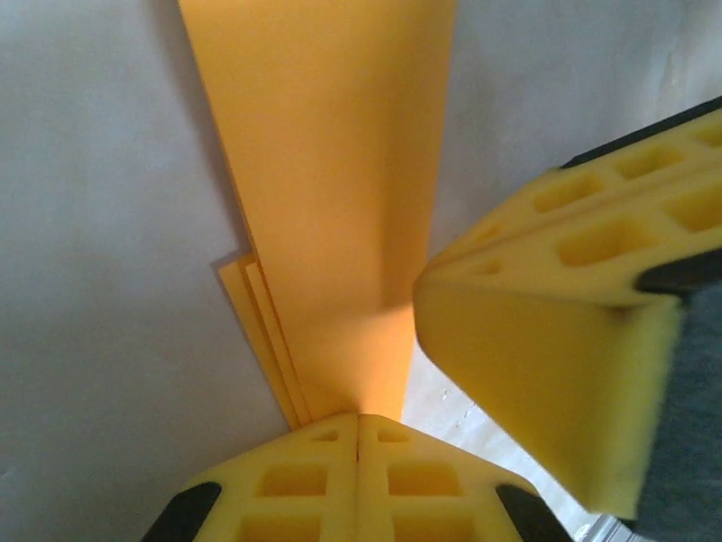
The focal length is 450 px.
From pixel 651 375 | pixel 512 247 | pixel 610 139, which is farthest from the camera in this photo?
pixel 610 139

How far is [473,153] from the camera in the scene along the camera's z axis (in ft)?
0.312

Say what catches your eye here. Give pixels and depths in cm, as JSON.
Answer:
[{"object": "layered paper", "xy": [339, 169], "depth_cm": 7.3}]

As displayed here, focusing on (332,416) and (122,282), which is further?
(332,416)

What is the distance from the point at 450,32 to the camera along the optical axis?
81 mm

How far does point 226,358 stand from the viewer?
74 millimetres

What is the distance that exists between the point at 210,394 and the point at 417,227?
0.160 ft

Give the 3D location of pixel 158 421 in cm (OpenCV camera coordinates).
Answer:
(-3.1, 2.3, 7.0)

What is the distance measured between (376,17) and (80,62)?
0.141 ft

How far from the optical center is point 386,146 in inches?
3.06

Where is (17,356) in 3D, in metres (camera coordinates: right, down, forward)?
(-0.043, 0.010, 0.057)

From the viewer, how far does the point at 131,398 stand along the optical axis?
6.6 cm

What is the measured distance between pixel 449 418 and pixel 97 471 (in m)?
0.079

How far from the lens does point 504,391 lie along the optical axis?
6.3 centimetres

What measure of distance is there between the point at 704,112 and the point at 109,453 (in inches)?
4.33

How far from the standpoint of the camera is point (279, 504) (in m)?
0.060

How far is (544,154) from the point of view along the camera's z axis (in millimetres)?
109

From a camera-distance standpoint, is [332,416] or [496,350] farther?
[332,416]
